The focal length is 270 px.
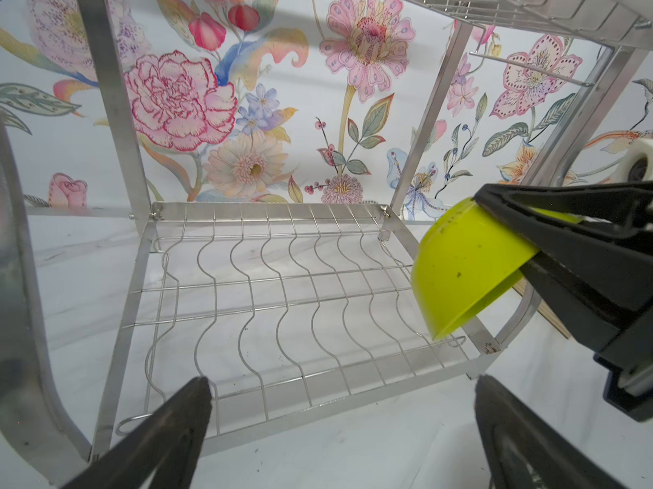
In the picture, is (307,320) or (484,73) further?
(484,73)

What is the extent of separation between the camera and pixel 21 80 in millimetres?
367

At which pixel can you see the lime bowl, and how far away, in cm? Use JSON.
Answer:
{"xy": [464, 271], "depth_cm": 13.8}

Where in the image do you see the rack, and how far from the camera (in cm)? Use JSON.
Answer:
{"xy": [273, 296], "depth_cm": 37.9}

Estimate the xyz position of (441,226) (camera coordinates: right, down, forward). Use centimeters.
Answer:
(6.9, -1.0, 16.0)

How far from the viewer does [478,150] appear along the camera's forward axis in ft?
1.93

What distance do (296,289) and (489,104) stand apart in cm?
50.7

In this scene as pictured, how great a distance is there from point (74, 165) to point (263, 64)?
0.32 metres

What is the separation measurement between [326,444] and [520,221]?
0.834 feet

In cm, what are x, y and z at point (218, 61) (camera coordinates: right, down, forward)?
(-15.3, -24.5, 39.8)

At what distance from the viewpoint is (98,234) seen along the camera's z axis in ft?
1.34

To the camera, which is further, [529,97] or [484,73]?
[529,97]

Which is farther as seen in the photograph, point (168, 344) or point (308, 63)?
point (308, 63)

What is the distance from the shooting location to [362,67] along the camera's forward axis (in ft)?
1.45

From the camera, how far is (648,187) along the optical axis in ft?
0.37

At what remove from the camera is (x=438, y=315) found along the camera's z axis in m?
0.15

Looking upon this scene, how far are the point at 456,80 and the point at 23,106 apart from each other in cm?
65.5

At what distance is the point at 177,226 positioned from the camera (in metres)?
0.39

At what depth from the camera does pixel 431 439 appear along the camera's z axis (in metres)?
0.28
